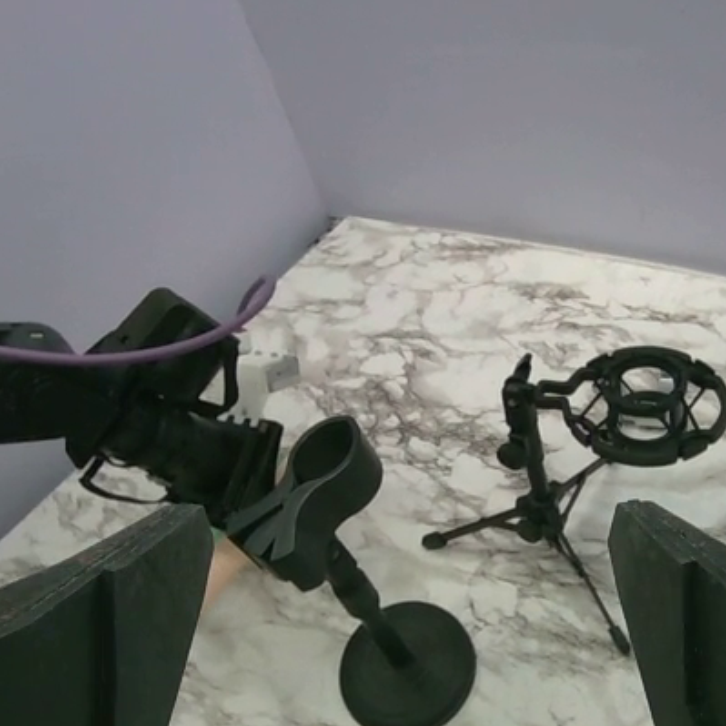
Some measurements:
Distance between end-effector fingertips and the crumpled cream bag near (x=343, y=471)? crumpled cream bag not visible
The stand near (x=406, y=665): nearer than 0.8 meters to the end effector's fingertips? Write 1 for yes and 0 for no. 1
